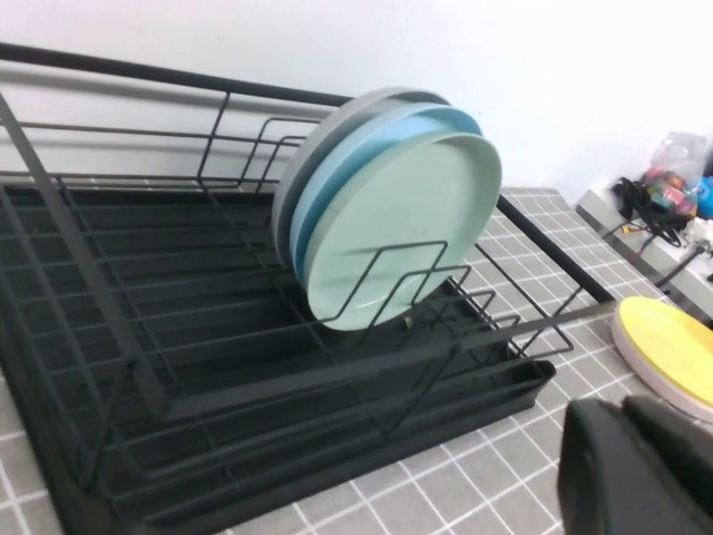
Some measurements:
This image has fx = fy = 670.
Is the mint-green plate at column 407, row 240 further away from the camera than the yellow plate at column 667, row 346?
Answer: No
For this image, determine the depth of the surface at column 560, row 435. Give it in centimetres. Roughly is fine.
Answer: Approximately 60 centimetres
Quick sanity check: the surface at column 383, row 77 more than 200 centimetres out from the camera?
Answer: No
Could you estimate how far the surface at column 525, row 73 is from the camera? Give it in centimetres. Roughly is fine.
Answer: Approximately 82 centimetres
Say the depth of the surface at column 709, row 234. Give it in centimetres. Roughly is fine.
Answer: Approximately 114 centimetres
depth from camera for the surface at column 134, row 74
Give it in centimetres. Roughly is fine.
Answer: Approximately 49 centimetres
